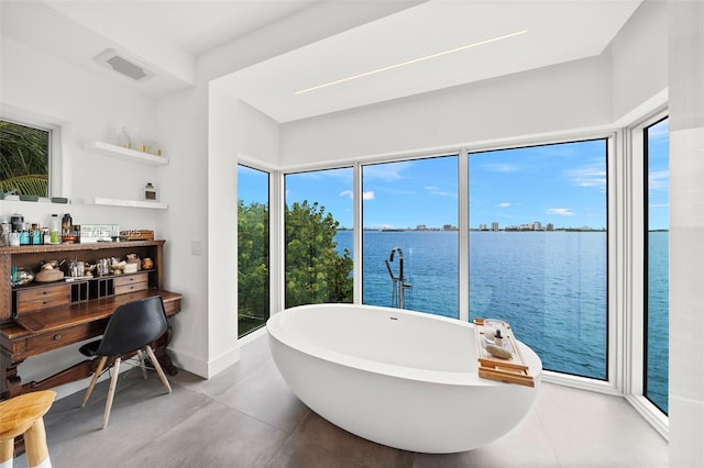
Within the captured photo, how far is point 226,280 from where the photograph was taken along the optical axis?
8.29 feet

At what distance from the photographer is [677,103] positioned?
792 mm

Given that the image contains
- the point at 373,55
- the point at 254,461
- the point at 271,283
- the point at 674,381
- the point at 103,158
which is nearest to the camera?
the point at 674,381

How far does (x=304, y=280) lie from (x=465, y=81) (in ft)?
9.09

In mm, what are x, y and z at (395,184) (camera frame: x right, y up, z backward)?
(480, 552, -2955)

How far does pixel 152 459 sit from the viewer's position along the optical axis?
1503mm

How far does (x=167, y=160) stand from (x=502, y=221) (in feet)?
10.4

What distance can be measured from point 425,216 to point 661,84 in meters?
1.75

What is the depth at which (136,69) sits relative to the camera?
2168 millimetres

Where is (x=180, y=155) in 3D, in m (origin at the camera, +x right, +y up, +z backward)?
(-1.57, 0.72, -2.46)

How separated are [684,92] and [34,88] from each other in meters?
3.49

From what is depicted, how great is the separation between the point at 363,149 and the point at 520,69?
148 centimetres

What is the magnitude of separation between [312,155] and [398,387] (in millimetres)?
2549

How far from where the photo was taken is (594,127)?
2.05m

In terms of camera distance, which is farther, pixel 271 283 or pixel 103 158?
pixel 271 283

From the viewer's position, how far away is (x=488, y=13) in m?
1.57

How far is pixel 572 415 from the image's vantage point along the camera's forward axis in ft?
6.14

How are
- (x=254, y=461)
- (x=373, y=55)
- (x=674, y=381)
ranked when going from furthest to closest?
(x=373, y=55)
(x=254, y=461)
(x=674, y=381)

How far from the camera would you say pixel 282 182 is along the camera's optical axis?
3521 mm

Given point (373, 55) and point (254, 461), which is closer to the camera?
point (254, 461)

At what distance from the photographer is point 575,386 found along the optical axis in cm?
220

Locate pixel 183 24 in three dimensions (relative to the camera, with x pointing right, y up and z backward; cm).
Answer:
(-127, 158, -201)
